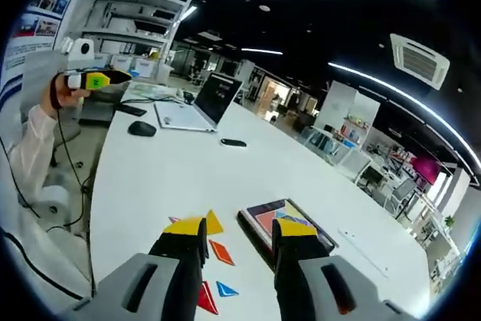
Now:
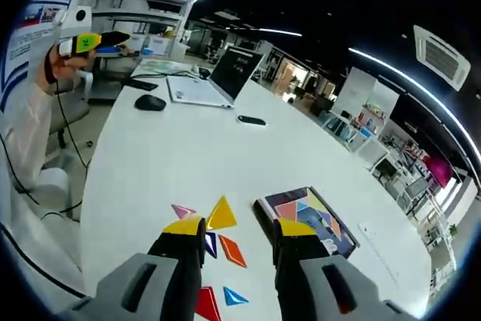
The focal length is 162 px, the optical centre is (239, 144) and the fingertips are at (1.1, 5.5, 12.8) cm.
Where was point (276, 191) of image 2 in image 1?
[256, 204]
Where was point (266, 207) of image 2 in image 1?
[248, 216]
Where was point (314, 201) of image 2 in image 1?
[291, 210]
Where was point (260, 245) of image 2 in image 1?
[245, 247]
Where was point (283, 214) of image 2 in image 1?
[263, 222]
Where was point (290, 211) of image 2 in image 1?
[269, 220]
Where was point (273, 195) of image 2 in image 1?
[253, 207]
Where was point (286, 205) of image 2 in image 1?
[265, 215]
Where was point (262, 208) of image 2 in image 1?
[244, 218]
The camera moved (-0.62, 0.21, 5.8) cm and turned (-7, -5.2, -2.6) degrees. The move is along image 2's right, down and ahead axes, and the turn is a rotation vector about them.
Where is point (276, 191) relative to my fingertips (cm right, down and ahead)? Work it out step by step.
In image 1: (256, 204)
Lens distortion: small
Without the rotation = (256, 204) rotated by (7, 5.2, 2.6) degrees = (268, 184)
Disparity in x = 268 - 276 = -8 px, too small to triangulate
Depth by eye: about 33.0 cm
Right of the camera: about 8.0 cm
Down from the camera: about 10.2 cm
From the fingertips = (right, down, depth) - fingertips = (8.0, 10.2, 33.0) - (1.1, 5.5, 12.8) = (6.9, 4.7, 20.2) cm
Is that point where the fingertips would close? no
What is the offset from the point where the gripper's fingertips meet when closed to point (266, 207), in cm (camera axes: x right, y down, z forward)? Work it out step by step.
In image 1: (248, 216)
Lens distortion: too large to triangulate
Depth by eye: about 25.2 cm
Right of the camera: about 4.5 cm
Down from the camera: about 10.4 cm
From the fingertips = (right, down, depth) - fingertips = (4.5, 10.4, 25.2) - (1.1, 5.5, 12.8) = (3.4, 4.9, 12.4) cm
Is that point where the fingertips would close? no
